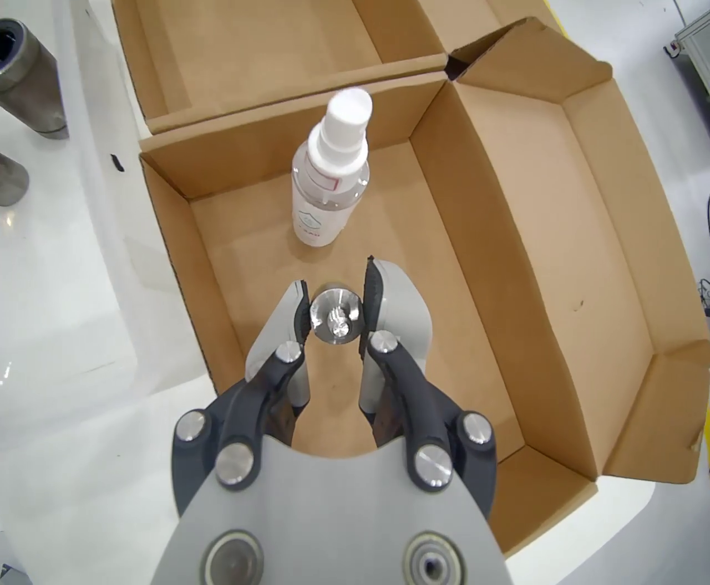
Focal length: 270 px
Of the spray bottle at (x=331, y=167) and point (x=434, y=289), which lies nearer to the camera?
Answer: The spray bottle at (x=331, y=167)
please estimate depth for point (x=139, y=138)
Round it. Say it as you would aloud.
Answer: Twenty-one centimetres
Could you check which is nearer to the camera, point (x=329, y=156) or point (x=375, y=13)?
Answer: Point (x=329, y=156)
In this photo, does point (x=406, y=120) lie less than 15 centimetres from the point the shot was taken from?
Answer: No
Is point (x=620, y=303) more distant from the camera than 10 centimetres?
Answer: Yes
